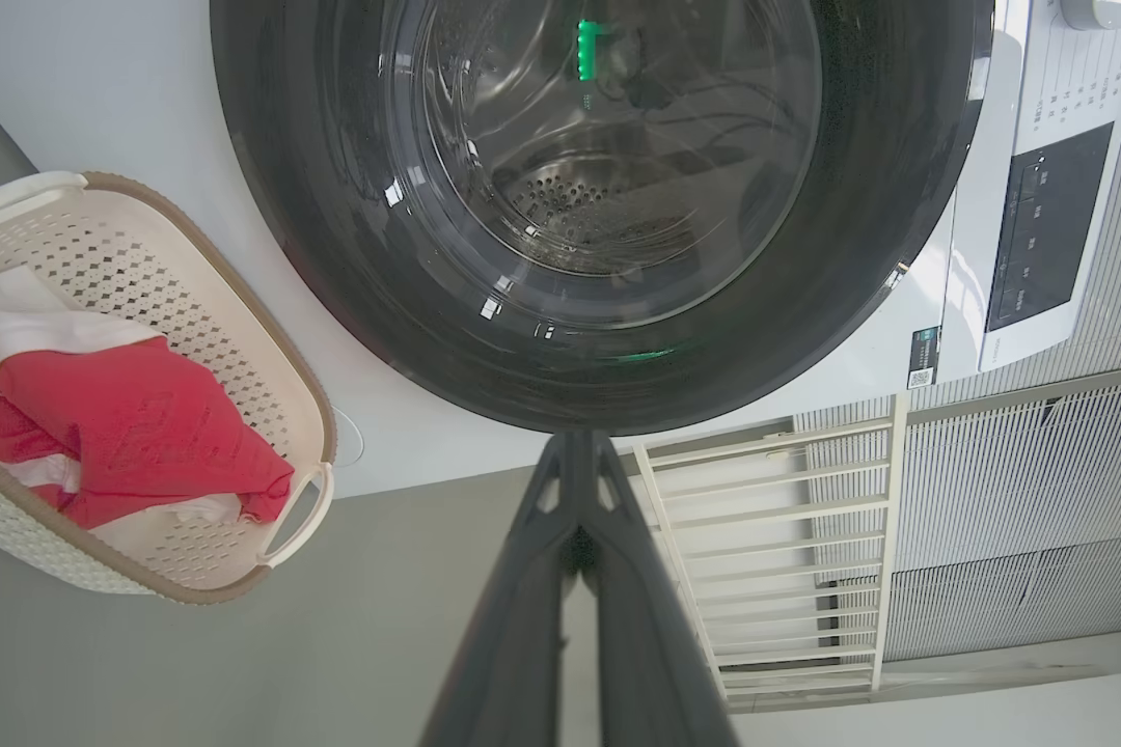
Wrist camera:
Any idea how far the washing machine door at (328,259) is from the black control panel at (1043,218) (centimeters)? 57.2 cm
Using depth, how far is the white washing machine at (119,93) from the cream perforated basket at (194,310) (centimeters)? 17.6 cm
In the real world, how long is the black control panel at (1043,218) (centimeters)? 15.3 cm
